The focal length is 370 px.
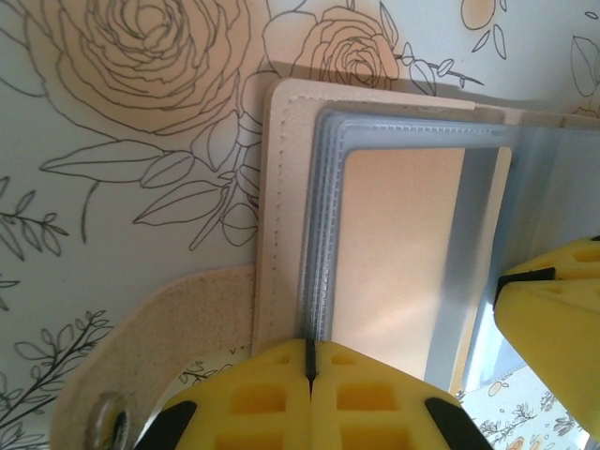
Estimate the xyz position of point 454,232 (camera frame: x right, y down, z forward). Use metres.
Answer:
(0.045, 0.002, 0.108)

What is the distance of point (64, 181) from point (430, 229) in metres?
0.088

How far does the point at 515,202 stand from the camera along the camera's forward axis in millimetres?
119

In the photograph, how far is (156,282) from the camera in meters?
0.077

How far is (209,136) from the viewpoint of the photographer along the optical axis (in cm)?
7.3

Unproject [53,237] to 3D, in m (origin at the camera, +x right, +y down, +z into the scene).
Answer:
(-0.045, 0.002, 0.065)

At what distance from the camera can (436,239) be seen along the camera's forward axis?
10.6 centimetres

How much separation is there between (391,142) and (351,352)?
0.050 meters

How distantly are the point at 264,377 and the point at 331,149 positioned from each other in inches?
1.93

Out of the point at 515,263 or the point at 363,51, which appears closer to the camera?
the point at 363,51

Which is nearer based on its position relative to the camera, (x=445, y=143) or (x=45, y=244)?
(x=45, y=244)

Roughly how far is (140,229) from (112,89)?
26 mm

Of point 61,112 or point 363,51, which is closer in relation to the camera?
point 61,112

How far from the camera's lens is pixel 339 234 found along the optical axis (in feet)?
0.289

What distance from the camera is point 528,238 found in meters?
0.129

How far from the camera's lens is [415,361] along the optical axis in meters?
0.121

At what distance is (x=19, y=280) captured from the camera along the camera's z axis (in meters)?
0.065
